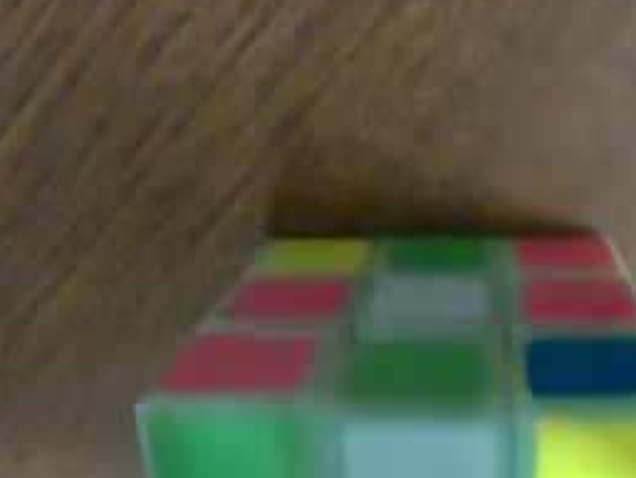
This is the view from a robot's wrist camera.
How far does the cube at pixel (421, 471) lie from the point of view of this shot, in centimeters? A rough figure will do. 8 centimeters
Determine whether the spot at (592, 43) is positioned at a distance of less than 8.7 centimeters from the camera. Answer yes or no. no
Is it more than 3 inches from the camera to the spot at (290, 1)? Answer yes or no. yes
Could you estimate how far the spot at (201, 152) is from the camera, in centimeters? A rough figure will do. 13 centimeters
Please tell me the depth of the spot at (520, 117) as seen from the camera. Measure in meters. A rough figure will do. 0.12 meters
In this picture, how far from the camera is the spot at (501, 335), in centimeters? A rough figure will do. 9 centimeters
